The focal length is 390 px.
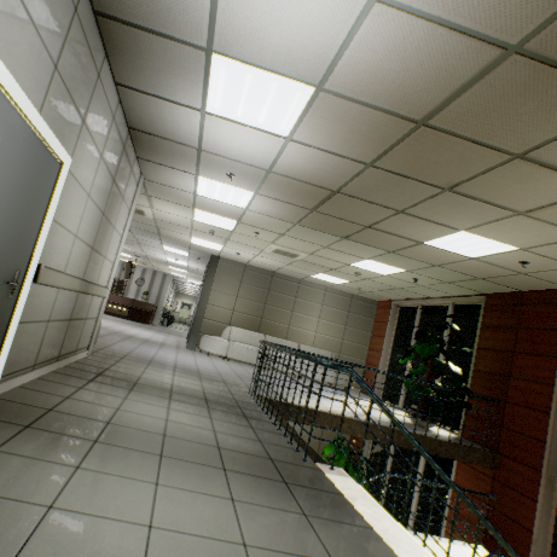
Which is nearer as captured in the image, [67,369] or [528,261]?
[67,369]

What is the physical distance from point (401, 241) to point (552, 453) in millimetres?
4425

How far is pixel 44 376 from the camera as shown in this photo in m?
4.14

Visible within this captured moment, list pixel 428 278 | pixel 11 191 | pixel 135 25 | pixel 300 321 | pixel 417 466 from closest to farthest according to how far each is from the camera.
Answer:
pixel 11 191, pixel 135 25, pixel 428 278, pixel 417 466, pixel 300 321

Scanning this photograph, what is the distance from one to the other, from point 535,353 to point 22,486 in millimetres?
8653

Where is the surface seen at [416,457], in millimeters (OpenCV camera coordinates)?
(3519, 4663, 10541)

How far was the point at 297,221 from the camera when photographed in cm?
741

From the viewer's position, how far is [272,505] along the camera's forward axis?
259 cm

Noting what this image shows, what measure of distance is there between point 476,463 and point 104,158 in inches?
332

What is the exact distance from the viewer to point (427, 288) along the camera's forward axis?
10.4 m

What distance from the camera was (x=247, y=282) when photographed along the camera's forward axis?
13283 millimetres

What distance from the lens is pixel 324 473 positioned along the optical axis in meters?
3.62

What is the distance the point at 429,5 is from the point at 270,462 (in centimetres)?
361

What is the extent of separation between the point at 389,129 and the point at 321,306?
10.3 meters

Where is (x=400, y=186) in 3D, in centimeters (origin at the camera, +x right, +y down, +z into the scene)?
(149, -115, 504)

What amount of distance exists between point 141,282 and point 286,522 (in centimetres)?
2307

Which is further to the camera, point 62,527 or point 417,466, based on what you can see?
point 417,466

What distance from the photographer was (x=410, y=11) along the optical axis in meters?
2.58

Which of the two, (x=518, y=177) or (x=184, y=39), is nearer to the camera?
(x=184, y=39)

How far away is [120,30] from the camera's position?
10.5 feet

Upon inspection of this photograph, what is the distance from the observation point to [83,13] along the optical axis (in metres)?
2.91

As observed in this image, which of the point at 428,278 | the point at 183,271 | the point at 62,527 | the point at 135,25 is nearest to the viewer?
the point at 62,527

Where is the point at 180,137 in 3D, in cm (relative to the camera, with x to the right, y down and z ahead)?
(-130, -185, 494)
